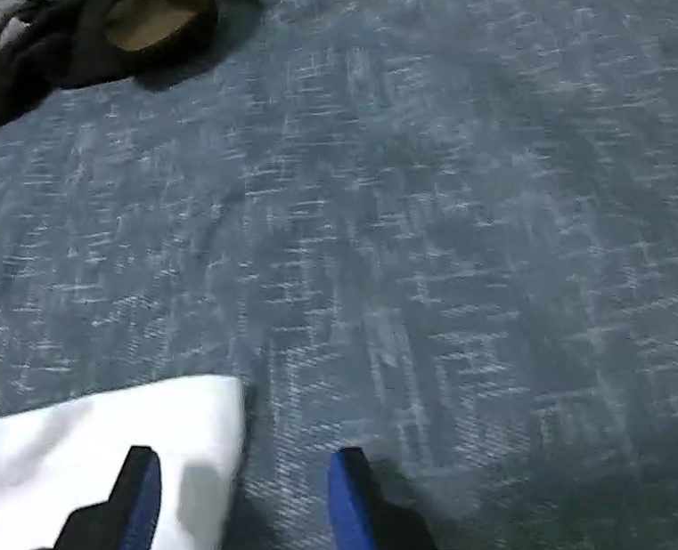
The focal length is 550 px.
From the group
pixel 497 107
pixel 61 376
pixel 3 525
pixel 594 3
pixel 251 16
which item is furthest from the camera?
pixel 251 16

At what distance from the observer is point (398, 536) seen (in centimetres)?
8.7

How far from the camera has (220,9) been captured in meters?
0.306

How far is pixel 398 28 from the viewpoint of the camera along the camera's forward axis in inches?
10.04

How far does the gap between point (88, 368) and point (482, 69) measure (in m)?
0.196

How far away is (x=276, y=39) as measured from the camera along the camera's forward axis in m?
0.268

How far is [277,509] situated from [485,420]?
57mm

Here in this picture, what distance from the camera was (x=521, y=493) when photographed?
4.79 inches

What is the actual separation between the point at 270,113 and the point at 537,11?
0.490 feet

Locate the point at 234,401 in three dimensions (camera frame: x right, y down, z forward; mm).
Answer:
(-27, 34, 142)

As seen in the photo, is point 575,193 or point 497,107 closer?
point 575,193

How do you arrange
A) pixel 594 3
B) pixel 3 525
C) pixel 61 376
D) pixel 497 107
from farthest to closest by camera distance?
pixel 594 3 → pixel 497 107 → pixel 61 376 → pixel 3 525

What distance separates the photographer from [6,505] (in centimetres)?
12.4

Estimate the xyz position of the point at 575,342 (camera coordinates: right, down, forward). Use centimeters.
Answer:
(6.6, 1.7, 14.3)

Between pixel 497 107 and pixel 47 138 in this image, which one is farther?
pixel 47 138

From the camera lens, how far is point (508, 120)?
0.200m

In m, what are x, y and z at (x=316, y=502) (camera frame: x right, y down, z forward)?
(-0.004, 0.056, 0.128)

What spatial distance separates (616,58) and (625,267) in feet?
0.396

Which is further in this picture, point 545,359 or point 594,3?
point 594,3

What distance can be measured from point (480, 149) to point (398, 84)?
0.177 feet

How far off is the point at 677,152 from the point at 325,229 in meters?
0.138

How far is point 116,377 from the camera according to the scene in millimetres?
159

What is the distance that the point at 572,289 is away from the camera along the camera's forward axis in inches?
6.00
